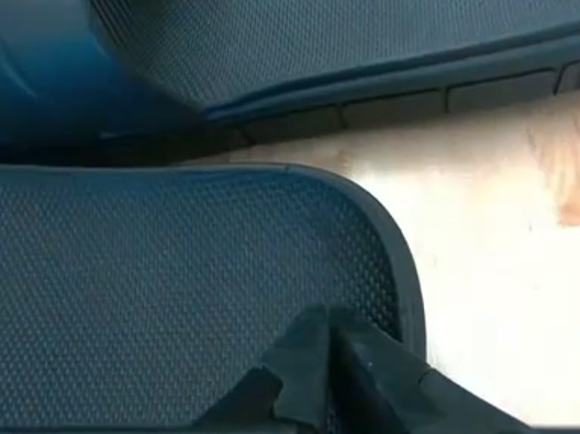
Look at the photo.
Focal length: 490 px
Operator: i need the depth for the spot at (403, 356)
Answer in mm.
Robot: 78 millimeters
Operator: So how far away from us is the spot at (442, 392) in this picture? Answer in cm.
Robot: 6.6 centimeters
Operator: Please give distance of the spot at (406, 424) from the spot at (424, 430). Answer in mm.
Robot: 3 millimeters
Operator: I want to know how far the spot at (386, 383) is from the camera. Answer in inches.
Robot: 2.7 inches
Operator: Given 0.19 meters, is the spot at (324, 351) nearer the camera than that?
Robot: Yes
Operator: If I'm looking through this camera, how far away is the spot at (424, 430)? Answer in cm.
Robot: 5.5 centimeters
